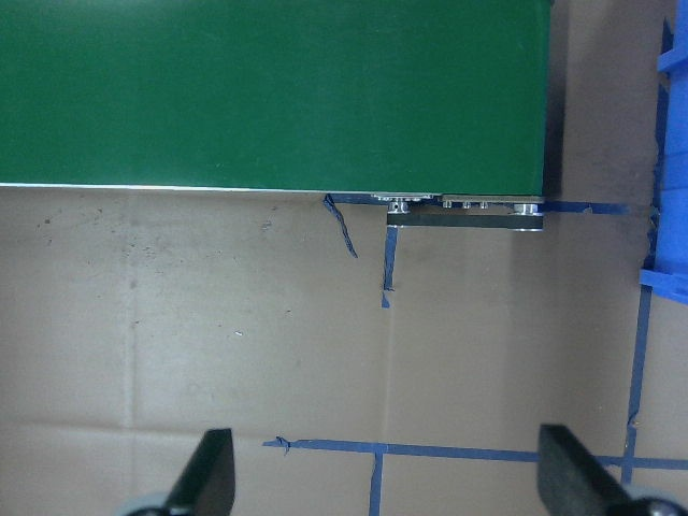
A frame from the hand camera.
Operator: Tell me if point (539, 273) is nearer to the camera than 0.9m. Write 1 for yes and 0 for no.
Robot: 1
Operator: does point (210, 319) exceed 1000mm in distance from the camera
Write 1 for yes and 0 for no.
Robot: 0
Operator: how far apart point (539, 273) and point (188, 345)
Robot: 34cm
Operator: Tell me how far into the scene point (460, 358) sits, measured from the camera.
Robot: 47cm
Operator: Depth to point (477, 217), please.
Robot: 40cm
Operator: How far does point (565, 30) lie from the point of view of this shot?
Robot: 44cm
